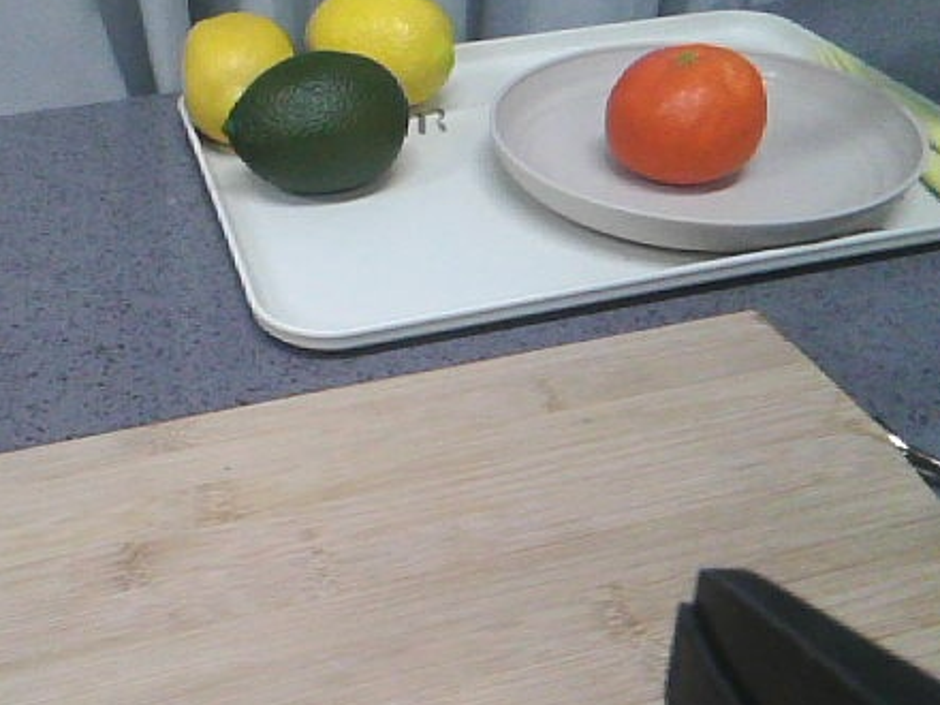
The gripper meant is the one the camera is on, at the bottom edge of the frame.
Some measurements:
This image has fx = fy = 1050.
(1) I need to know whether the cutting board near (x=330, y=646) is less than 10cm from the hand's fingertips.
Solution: no
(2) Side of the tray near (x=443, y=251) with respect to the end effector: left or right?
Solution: It's right for the tray near (x=443, y=251).
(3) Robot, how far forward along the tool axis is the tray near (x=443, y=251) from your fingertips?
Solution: The tray near (x=443, y=251): 35.3cm.
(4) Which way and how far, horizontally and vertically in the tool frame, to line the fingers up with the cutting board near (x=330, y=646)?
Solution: It's 0.4cm right and 9.0cm down in the gripper's frame.
